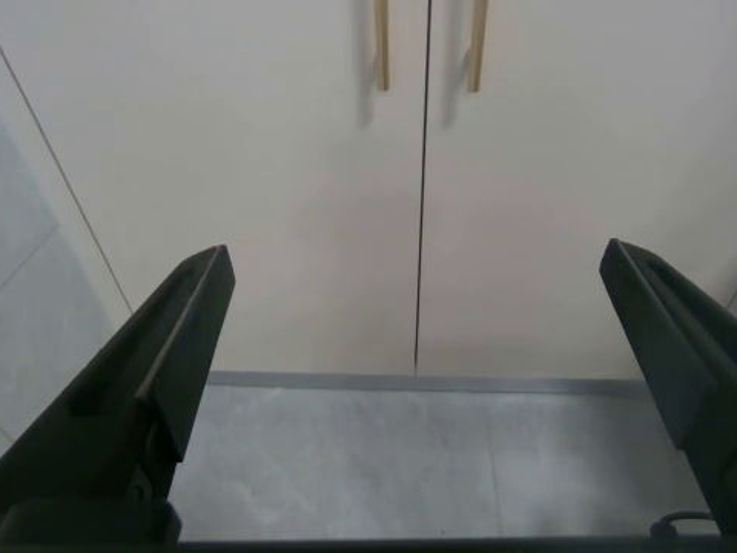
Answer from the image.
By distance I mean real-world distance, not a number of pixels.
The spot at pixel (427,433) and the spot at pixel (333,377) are 18.3 centimetres apart.
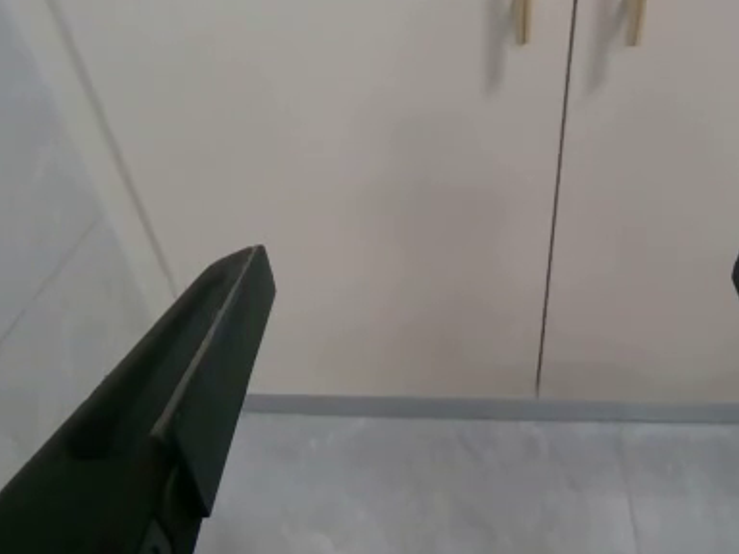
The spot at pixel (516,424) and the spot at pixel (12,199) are 63.6 centimetres apart.
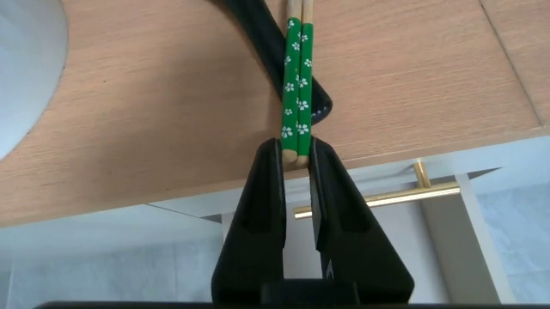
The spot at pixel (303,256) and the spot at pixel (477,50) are 45.9 centimetres apart.
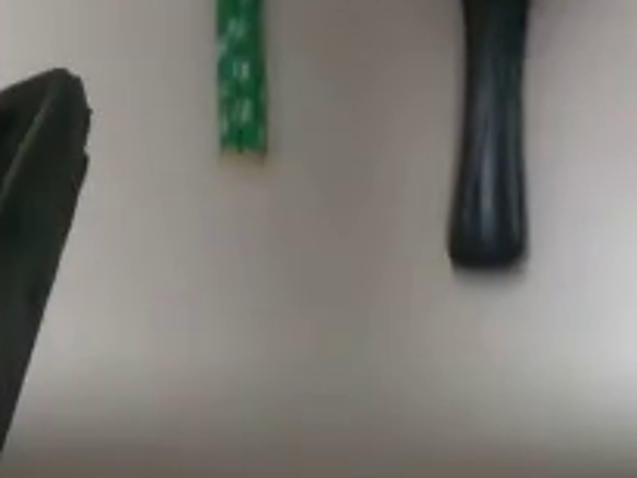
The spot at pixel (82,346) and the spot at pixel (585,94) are 17.8 centimetres apart.
